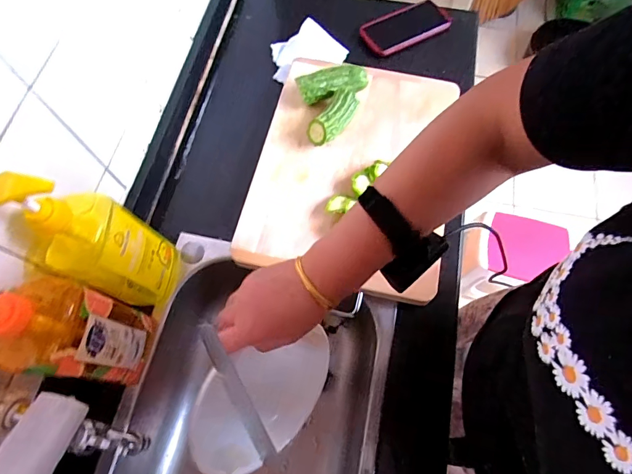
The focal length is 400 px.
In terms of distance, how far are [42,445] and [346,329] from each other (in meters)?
0.46

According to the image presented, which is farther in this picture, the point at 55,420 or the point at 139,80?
the point at 139,80

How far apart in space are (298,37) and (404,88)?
0.740 ft

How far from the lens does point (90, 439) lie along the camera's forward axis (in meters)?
0.37

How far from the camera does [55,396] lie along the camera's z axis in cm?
37.5

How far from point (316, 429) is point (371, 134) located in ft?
1.64

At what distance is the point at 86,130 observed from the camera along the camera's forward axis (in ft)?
2.02

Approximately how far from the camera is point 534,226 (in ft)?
3.99

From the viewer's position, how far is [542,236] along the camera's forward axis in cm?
120.9

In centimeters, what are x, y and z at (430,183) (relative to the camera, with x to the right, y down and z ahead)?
(9.8, -4.6, 34.4)

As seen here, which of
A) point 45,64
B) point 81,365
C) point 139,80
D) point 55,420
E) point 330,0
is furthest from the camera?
point 330,0

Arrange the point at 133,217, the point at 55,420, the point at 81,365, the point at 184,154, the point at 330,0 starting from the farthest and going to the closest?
the point at 330,0 > the point at 184,154 > the point at 133,217 > the point at 81,365 > the point at 55,420

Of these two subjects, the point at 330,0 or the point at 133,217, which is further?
the point at 330,0

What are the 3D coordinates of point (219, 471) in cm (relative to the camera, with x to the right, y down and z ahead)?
(-10.9, 26.5, 46.2)

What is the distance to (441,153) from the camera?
0.34 meters

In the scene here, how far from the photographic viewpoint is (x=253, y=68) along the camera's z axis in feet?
2.51

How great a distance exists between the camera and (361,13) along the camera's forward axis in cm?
89.9

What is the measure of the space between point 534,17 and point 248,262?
2.14 metres

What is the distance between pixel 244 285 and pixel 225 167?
385 mm

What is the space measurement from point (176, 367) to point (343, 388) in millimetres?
288

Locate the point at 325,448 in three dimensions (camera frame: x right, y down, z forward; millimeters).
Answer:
(16, 343, 660)

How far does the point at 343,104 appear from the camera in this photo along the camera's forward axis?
0.64m

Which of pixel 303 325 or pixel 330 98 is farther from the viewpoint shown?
pixel 330 98
